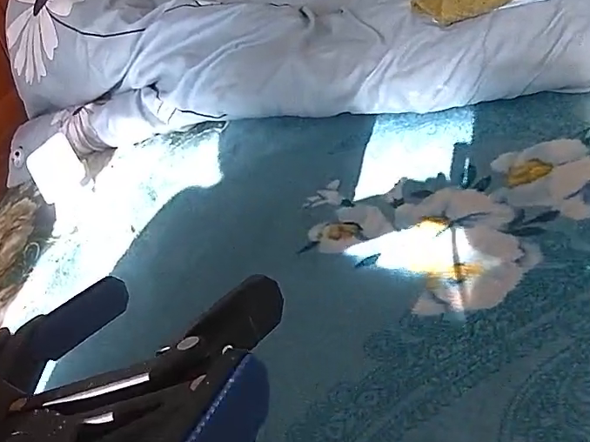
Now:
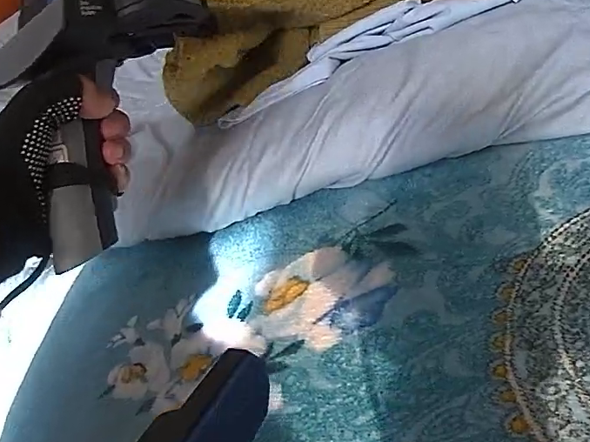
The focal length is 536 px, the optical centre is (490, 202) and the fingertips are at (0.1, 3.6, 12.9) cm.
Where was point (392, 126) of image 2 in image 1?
out of view
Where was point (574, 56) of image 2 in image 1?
out of view
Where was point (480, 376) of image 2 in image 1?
out of view
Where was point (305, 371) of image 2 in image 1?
[564, 235]
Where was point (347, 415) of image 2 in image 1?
out of view
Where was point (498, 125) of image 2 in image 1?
out of view
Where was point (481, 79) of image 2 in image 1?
out of view
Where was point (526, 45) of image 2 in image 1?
out of view
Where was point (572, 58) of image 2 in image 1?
out of view
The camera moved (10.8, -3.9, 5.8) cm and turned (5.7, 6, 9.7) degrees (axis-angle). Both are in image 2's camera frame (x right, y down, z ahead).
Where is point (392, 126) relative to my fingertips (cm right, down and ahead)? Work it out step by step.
In image 1: out of view, so can't triangulate
Depth ≈ 33.7 cm
Right of the camera ≈ -6.3 cm
Down from the camera ≈ -4.9 cm
Offset = (right, down, depth) − fingertips = (-6.3, -4.9, 33.7) − (0.1, 3.6, 12.9) = (-6.4, -8.5, 20.8) cm
Between the fingers? no
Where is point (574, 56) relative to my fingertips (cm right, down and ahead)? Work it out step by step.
In image 1: out of view, so can't triangulate
Depth ≈ 33.0 cm
Right of the camera ≈ 5.4 cm
Down from the camera ≈ -9.4 cm
Offset = (right, down, depth) − fingertips = (5.4, -9.4, 33.0) − (0.1, 3.6, 12.9) = (5.3, -13.0, 20.1) cm
Between the fingers? no
